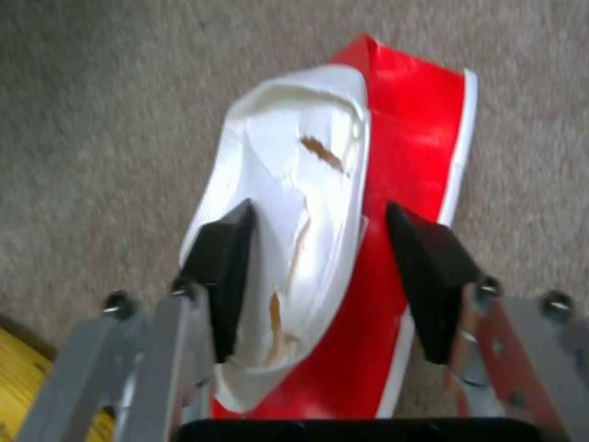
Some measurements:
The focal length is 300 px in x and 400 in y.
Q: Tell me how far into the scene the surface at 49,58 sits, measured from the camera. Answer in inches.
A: Its depth is about 6.7 inches.
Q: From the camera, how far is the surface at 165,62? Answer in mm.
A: It's about 167 millimetres away.
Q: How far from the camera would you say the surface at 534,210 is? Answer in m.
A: I'd estimate 0.156 metres.
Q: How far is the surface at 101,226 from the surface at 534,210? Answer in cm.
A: About 23.4 centimetres, straight-line.
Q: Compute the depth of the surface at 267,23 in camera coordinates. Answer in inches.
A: 6.6 inches, roughly.
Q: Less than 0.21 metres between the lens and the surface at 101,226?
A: Yes
